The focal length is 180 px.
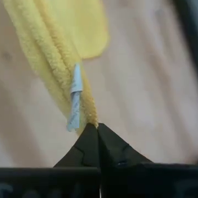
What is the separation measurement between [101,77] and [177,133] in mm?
189

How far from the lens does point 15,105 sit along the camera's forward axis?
0.223 meters

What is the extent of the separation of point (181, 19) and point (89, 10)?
0.179 meters

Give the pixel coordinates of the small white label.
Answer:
(74, 98)

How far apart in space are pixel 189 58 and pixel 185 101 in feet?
0.267

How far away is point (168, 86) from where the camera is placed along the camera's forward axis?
1.112 feet

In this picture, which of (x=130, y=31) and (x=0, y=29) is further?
(x=130, y=31)

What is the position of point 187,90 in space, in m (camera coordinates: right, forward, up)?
(0.165, 0.360, 0.016)

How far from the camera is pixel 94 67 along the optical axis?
10.72 inches

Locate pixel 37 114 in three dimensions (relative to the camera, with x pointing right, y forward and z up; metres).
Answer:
(-0.085, 0.237, -0.022)

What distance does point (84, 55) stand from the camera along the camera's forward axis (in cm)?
26.4

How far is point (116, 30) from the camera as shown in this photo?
288 mm

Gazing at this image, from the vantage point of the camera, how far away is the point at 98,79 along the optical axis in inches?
10.87

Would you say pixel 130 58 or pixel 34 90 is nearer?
pixel 34 90

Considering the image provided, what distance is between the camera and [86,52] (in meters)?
0.264

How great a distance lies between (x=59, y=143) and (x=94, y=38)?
164 millimetres

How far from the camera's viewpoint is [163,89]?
1.096 ft

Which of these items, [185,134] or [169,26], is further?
[185,134]
